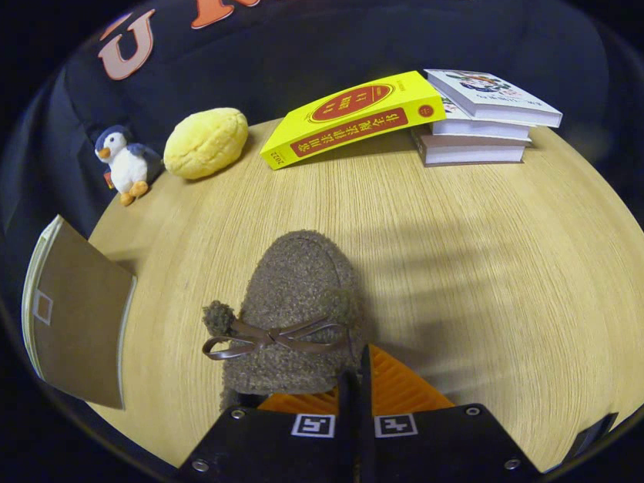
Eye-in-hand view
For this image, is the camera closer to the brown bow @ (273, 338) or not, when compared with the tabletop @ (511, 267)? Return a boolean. true
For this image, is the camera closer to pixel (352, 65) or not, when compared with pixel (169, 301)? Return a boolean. false
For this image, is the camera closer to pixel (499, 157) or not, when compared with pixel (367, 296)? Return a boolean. false
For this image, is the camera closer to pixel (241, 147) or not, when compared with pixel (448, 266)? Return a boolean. false
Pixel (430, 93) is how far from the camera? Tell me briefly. Somewhere near 0.233 meters.
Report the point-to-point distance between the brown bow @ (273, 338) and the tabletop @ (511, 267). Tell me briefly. Estimated: 0.210 meters.
